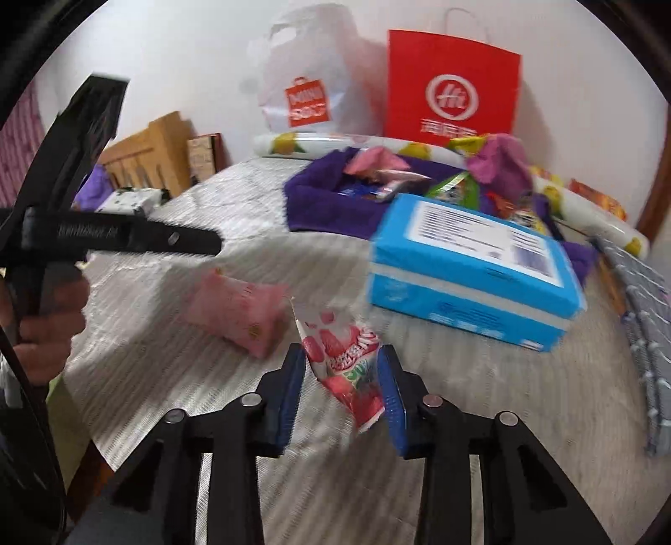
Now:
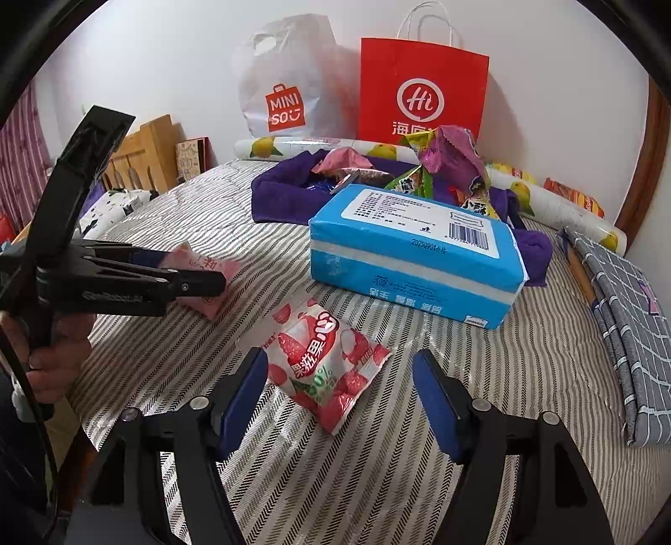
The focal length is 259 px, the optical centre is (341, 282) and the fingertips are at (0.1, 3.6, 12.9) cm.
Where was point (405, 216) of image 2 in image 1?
[470, 238]
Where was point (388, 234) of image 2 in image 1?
[460, 262]
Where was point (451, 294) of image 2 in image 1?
[514, 321]
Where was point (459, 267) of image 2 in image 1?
[524, 295]
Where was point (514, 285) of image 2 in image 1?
[571, 312]
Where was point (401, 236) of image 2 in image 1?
[473, 264]
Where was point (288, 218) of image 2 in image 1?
[328, 227]
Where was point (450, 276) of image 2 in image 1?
[514, 304]
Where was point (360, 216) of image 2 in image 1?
[425, 237]
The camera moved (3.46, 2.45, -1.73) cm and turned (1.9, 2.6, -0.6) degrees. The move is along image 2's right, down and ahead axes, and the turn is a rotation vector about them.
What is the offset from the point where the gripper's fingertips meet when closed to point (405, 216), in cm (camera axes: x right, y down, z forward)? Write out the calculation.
In image 1: (470, 238)
Lens distortion: too large to triangulate
Depth: about 18.0 cm
Right of the camera: about 4.6 cm
Down from the camera: about -4.8 cm
Offset = (right, down, depth) - fingertips = (4.6, -4.8, 18.0) - (0.1, 3.6, 12.9) = (4.5, -8.4, 5.1) cm
Between the fingers? no
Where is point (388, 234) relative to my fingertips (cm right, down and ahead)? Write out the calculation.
In image 1: (460, 262)
Lens distortion: too large to triangulate
Depth: about 16.4 cm
Right of the camera = (x - centre x) * depth / focal length = (388 - 341) * 16.4 / 259 = 3.0 cm
Down from the camera = (y - centre y) * depth / focal length = (234 - 282) * 16.4 / 259 = -3.0 cm
Offset = (right, down, depth) - fingertips = (3.0, -3.0, 16.4) - (0.1, 3.6, 12.9) = (2.9, -6.6, 3.5) cm
Between the fingers? no
